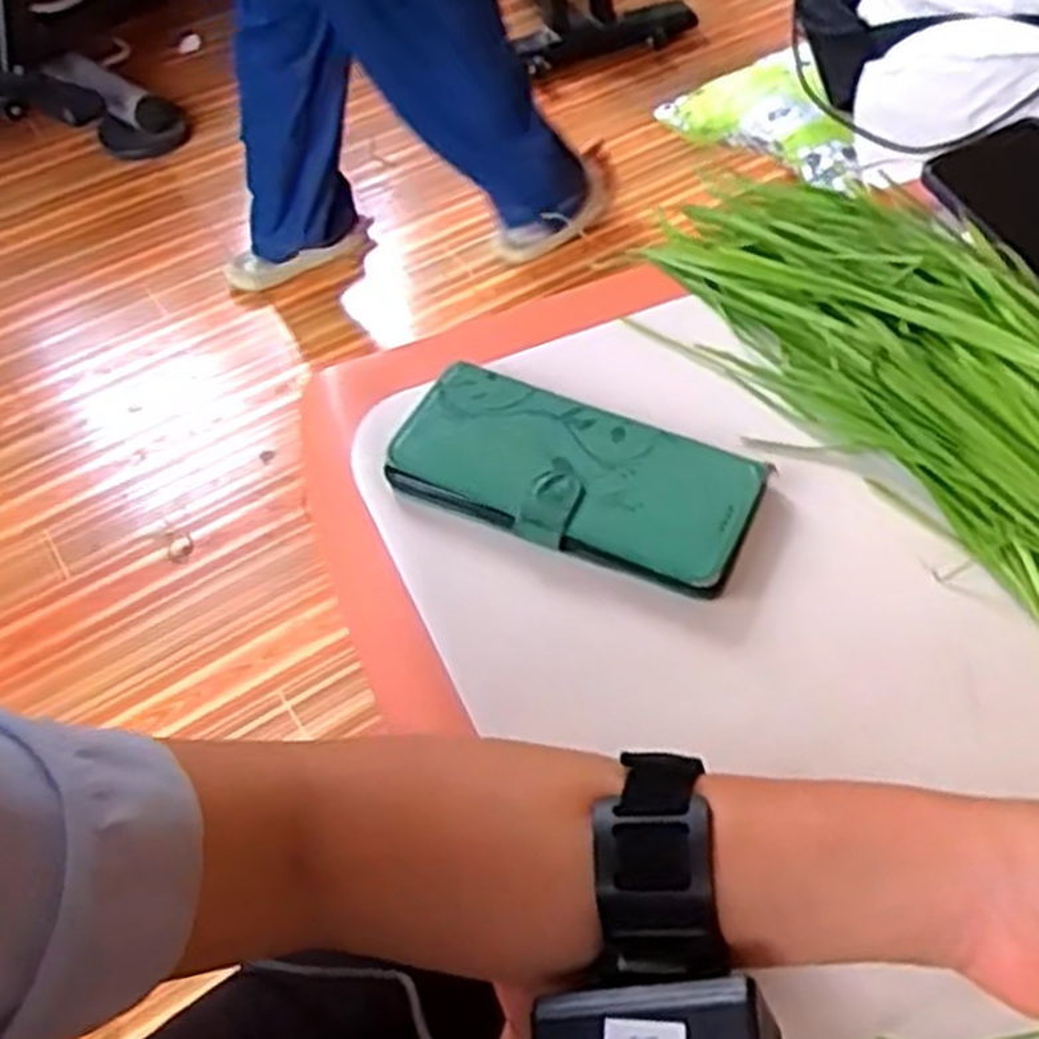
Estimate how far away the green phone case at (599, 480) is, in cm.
47.8
